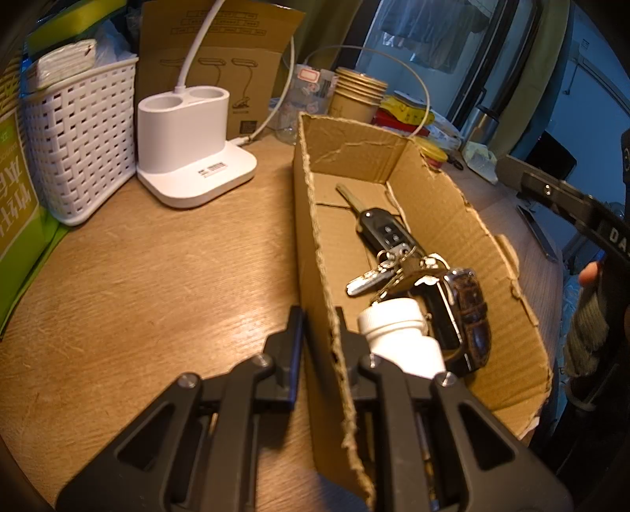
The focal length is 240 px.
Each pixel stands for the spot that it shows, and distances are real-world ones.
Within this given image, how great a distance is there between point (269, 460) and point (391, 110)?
54.6 centimetres

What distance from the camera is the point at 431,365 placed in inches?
3.56

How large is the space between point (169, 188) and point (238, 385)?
0.538 feet

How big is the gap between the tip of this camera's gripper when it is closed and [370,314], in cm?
3.4

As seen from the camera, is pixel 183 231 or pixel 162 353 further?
pixel 183 231

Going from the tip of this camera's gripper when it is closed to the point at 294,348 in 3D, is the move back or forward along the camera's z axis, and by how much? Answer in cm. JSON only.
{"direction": "back", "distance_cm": 4.1}

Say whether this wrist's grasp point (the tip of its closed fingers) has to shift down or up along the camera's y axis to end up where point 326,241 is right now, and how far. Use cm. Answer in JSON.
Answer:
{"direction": "up", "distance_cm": 4.5}

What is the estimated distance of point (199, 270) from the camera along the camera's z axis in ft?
0.465

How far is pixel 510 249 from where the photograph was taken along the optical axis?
0.119 metres

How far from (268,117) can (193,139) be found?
0.373 ft

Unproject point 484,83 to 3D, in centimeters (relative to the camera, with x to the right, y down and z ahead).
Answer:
(82.5, -82.5, 71.4)

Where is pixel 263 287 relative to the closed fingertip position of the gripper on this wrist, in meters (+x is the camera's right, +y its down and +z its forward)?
(-0.031, -0.014, 0.018)

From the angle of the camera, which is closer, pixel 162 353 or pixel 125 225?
pixel 162 353

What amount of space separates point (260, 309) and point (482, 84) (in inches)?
52.56

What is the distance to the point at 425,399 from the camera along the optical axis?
6.3cm

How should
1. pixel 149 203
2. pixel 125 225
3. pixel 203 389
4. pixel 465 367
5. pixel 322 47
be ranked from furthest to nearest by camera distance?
pixel 322 47 > pixel 149 203 > pixel 125 225 > pixel 465 367 > pixel 203 389

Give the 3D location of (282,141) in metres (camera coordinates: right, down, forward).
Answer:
(-0.038, -0.145, 0.284)

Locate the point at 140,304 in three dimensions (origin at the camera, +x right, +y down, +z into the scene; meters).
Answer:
(-0.102, 0.029, 0.115)

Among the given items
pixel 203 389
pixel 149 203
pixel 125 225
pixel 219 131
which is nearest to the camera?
pixel 203 389

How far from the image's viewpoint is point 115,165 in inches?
5.71

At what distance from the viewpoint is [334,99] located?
0.884 feet

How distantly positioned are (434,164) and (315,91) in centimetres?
17.2

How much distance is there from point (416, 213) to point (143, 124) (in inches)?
9.99

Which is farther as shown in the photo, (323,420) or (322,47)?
(322,47)

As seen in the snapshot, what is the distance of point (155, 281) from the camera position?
0.416 ft

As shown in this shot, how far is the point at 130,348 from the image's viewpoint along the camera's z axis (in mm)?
97

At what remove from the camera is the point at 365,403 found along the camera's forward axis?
0.065 meters
